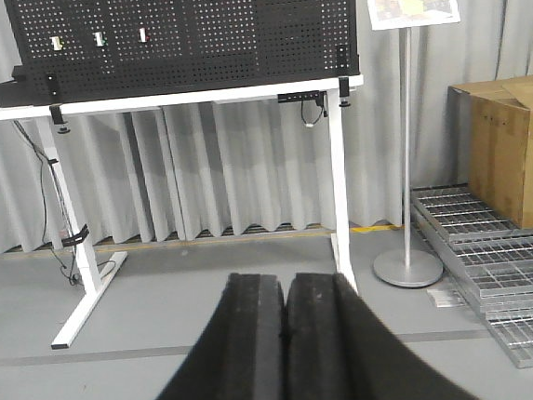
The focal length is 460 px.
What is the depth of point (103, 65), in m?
1.368
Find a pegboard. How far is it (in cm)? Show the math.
Position in the image: (175, 23)
Edge pixels: (16, 41), (356, 41)
Apparent size = 356 - 16 = 340 px
Actual size: about 98.6 cm
Distance from the camera = focal length * actual size / apparent size = 460 * 98.6 / 340 = 133.4 cm
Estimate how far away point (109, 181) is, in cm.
222.7
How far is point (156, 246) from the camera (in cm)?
229.2
